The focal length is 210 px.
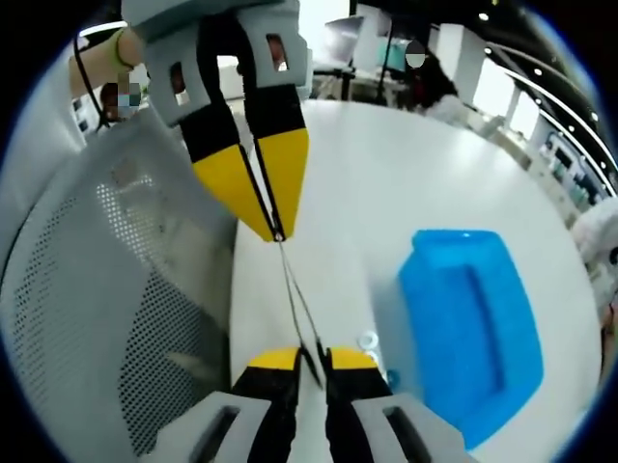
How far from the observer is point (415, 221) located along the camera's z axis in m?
0.227

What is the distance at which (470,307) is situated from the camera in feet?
0.519

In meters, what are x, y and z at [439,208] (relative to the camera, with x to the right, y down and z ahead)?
(0.182, -0.054, 0.246)

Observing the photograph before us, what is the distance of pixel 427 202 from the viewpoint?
25.2 cm

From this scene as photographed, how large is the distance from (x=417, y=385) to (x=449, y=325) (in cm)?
6.2

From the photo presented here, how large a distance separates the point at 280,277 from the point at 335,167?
0.189m

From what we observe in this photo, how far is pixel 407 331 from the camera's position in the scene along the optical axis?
150 mm

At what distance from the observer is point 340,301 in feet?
0.545

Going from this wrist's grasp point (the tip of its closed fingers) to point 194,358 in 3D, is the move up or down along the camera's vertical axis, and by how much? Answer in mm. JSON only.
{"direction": "down", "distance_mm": 32}

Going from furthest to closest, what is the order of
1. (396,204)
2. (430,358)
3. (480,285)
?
(396,204), (480,285), (430,358)

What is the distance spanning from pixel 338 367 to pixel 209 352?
127 mm

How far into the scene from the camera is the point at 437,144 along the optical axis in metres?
0.403

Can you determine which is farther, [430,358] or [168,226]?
[168,226]

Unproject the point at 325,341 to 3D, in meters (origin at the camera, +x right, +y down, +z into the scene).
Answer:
(0.011, 0.073, 0.145)

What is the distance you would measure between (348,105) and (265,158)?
1.975 feet

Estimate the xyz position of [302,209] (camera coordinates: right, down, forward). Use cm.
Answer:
(-1.0, -4.2, 22.7)

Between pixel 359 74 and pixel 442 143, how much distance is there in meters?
1.779

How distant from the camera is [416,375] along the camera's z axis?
0.127m

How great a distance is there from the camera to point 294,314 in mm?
157

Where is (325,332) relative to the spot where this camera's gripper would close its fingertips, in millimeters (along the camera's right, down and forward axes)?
(7, 5, 25)

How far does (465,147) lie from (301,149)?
2.193 ft

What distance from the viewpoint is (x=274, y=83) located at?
0.066m

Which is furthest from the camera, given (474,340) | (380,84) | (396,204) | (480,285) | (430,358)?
(380,84)

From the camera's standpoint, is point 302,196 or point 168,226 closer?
point 168,226

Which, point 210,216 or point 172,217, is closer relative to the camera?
point 172,217

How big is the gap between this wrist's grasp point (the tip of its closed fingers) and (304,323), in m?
0.030

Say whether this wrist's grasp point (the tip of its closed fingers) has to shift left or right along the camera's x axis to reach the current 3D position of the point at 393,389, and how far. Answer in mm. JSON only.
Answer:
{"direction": "right", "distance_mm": 60}
